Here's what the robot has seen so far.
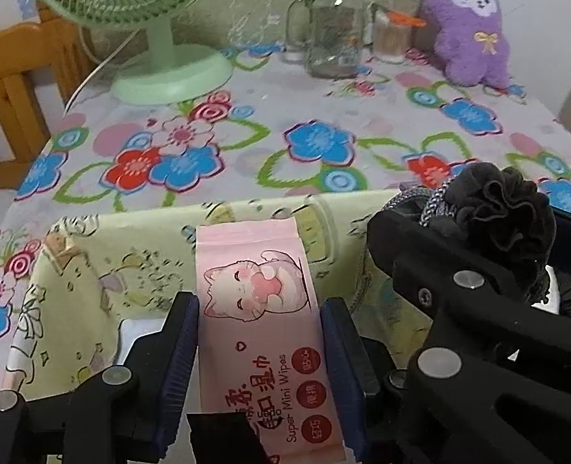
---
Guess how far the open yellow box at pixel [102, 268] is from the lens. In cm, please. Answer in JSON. {"value_cm": 19.4}
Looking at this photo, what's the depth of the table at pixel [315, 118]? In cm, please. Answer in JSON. {"value_cm": 42.1}
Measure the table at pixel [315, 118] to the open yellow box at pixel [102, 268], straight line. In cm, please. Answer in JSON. {"value_cm": 30.2}
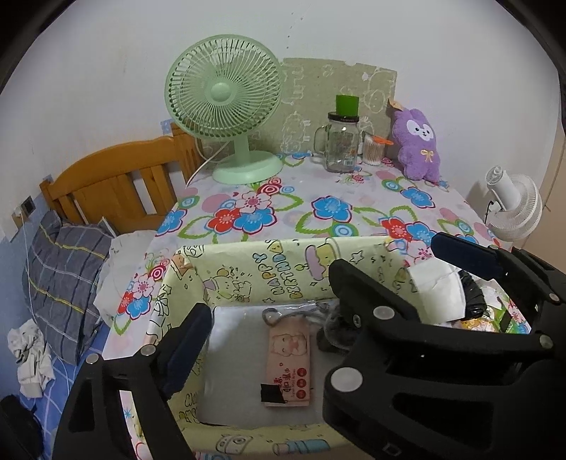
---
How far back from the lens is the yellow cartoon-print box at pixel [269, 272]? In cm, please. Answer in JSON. {"value_cm": 19.4}
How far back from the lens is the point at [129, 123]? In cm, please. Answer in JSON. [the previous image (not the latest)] {"value_cm": 41.6}
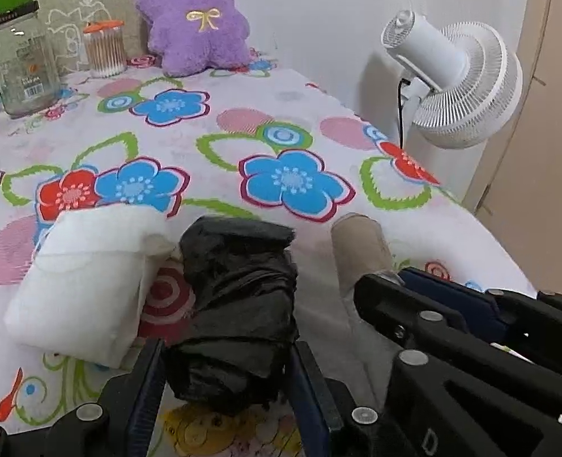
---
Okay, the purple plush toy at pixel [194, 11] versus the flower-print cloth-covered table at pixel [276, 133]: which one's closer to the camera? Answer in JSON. {"value": "flower-print cloth-covered table"}
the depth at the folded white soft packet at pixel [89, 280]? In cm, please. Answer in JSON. {"value_cm": 14.5}
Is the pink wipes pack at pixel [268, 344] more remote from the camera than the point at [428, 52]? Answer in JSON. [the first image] {"value": false}
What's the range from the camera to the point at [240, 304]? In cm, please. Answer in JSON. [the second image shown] {"value_cm": 22.6}
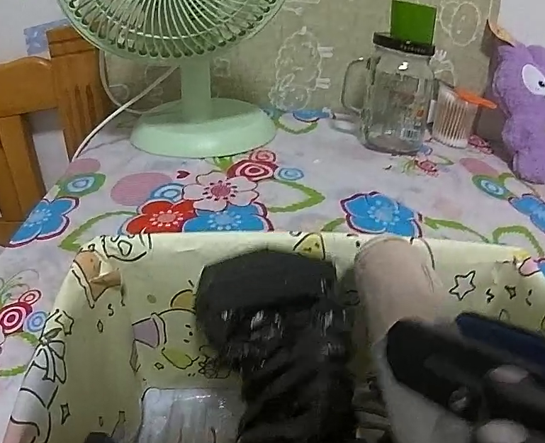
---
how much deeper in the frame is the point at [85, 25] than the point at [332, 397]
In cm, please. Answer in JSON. {"value_cm": 23.6}
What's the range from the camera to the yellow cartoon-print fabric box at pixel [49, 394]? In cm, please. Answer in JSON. {"value_cm": 10.5}
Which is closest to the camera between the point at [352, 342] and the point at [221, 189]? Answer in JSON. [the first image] {"value": "point at [352, 342]"}
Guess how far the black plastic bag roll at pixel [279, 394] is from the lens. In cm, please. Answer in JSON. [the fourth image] {"value_cm": 12.1}
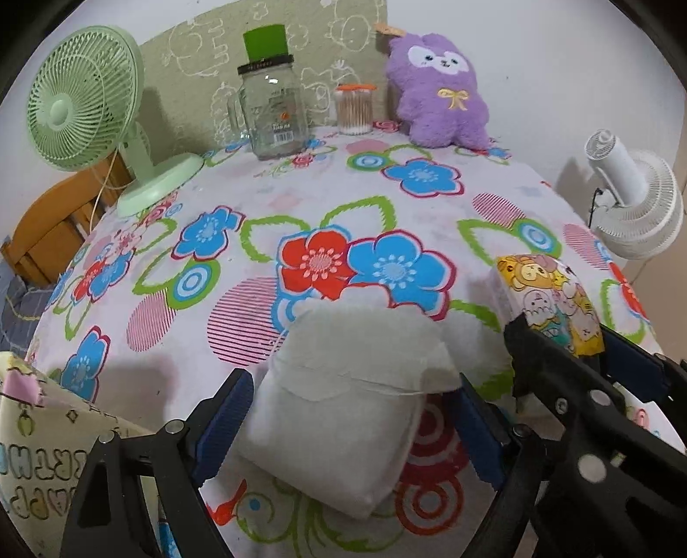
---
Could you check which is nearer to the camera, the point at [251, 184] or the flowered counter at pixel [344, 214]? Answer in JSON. {"value": "flowered counter at pixel [344, 214]"}
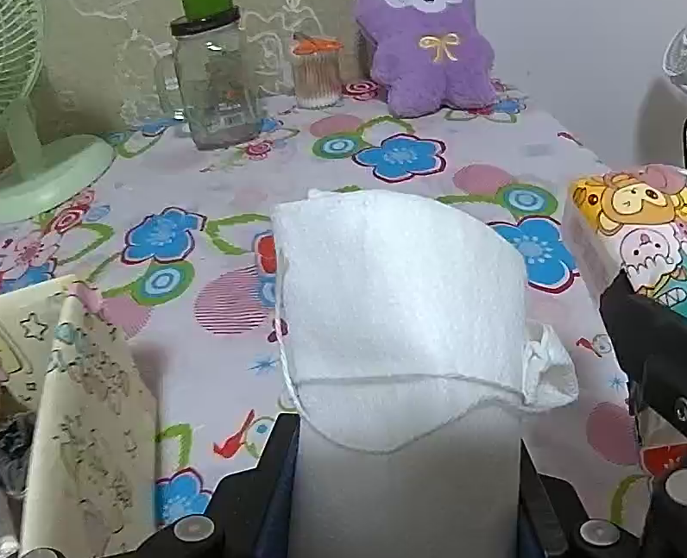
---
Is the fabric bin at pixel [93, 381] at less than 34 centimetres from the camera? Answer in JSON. {"value": true}
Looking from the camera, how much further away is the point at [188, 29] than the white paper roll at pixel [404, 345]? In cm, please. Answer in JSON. {"value_cm": 36.6}
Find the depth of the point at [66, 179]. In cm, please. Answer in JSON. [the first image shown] {"value_cm": 34.5}
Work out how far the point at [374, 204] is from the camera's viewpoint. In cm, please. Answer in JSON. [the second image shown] {"value_cm": 38.9}
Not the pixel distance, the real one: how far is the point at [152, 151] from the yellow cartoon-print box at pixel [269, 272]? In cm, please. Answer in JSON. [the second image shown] {"value_cm": 59.9}
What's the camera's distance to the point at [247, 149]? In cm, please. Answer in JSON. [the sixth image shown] {"value_cm": 52.5}
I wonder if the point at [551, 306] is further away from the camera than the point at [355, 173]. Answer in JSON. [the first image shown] {"value": false}
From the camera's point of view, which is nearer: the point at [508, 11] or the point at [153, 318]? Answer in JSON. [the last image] {"value": "point at [153, 318]"}
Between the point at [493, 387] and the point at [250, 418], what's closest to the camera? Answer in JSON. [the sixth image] {"value": "point at [493, 387]"}
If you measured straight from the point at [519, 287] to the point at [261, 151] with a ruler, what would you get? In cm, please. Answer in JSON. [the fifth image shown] {"value_cm": 33.3}
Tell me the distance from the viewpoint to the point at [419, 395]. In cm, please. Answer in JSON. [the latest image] {"value_cm": 8.8}
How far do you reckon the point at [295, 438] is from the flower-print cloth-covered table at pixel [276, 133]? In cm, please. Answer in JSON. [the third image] {"value_cm": 24.8}
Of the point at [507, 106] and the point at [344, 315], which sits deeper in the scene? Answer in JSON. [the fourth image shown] {"value": "point at [507, 106]"}
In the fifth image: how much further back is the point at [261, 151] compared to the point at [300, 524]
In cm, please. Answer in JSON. {"value_cm": 23.9}
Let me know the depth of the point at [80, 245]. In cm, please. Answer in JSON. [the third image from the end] {"value_cm": 32.3}
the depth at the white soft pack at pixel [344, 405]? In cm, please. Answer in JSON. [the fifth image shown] {"value_cm": 9.3}
